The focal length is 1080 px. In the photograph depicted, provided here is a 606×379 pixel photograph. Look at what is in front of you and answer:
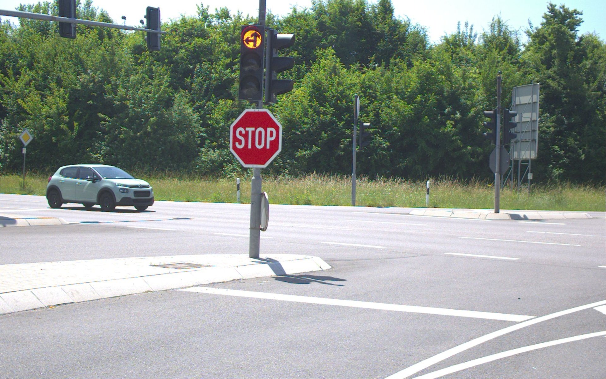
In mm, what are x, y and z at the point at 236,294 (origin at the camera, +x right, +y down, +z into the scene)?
(-785, 1328, 13253)

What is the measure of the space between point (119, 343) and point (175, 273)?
4735mm

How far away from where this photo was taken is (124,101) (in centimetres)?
6240

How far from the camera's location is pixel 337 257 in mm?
19402

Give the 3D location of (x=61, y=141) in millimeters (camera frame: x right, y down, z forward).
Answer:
(-13776, -2487, 62143)

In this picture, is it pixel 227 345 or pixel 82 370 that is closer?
pixel 82 370

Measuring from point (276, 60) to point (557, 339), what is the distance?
59.1 metres

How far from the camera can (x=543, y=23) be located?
6945 centimetres

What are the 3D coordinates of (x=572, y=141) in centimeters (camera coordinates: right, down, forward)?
(1559, -253, 6222)

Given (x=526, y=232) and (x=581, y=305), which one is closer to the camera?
(x=581, y=305)

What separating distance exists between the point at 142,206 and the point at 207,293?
2320cm

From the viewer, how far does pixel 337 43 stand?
6828 cm

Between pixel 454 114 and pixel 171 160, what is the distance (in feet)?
54.0

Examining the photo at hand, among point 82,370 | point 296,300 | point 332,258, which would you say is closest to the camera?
point 82,370

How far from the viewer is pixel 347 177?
159 feet

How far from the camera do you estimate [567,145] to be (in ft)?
205

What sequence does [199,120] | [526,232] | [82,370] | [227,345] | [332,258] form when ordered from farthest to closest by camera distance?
[199,120]
[526,232]
[332,258]
[227,345]
[82,370]

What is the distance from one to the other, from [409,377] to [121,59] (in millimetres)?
57745

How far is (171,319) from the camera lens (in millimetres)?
11001

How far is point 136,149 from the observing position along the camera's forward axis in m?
61.3

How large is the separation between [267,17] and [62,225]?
45.3 meters

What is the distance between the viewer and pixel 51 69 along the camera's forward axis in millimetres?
65186
